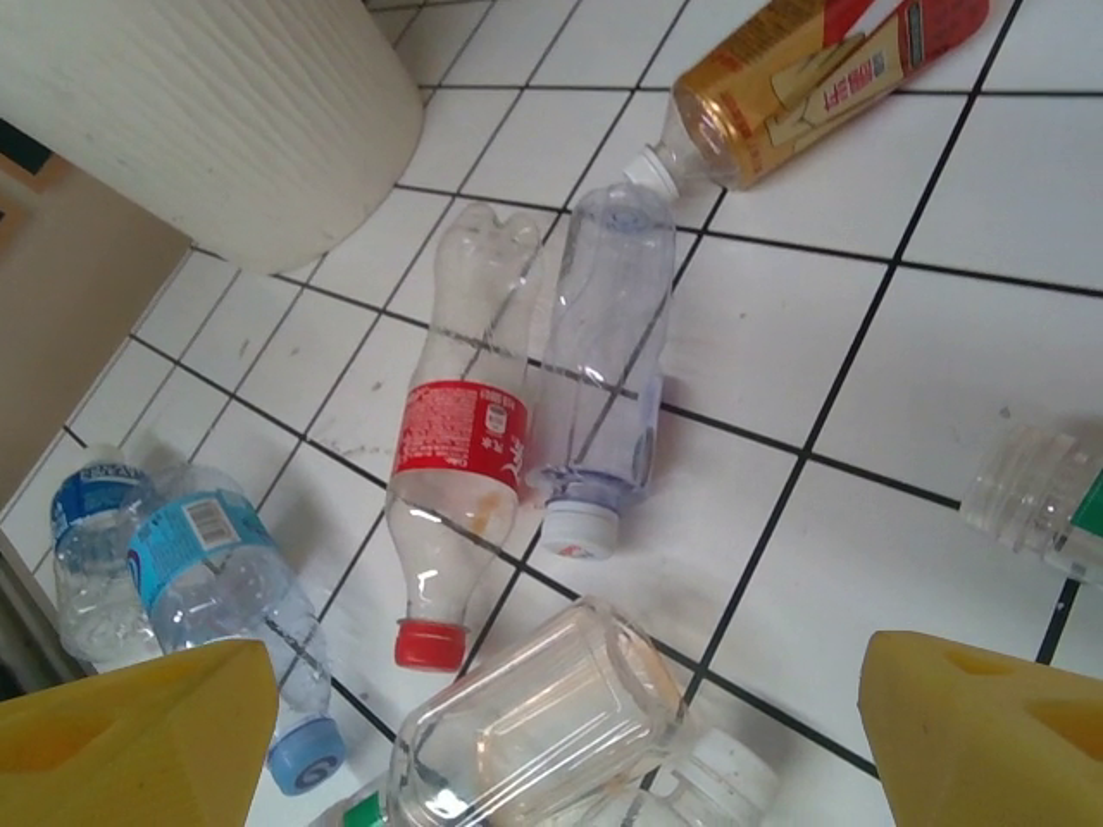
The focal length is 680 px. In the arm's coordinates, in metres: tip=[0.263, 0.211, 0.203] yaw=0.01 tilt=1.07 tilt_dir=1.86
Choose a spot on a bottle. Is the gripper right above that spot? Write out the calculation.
Bottle: at (466, 421)
Where the gripper would land: (806, 764)
Error right in the image ≈ -0.114 m
Error up in the image ≈ 0.142 m
Image right, in the arm's axes = (cos(yaw), sin(yaw)) = (cos(0.01), sin(0.01)) = (1.000, 0.010)
Image up, in the arm's axes = (-sin(yaw), cos(yaw)) = (-0.010, 1.000)
Move = error right × image right + error up × image up = -0.114 × (1.000, 0.010) + 0.142 × (-0.010, 1.000) = (-0.115, 0.141) m
Goal = tip + move = (0.263, 0.211) + (-0.115, 0.141) = (0.148, 0.352) m
Length of the move = √((-0.115)² + 0.141²) = 0.182 m
Lined up (within 0.02 m)? 0.182 ≥ 0.02, so no
